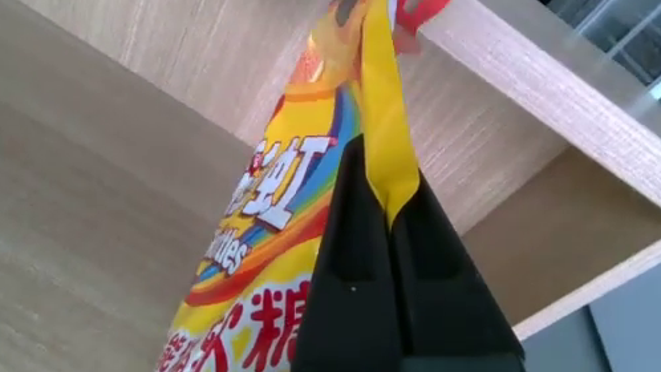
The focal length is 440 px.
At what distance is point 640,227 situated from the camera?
0.886ft

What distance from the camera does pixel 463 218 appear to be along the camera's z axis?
0.451 metres

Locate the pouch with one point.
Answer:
(272, 265)

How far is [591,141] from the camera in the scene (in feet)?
0.679

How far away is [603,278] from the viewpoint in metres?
0.280
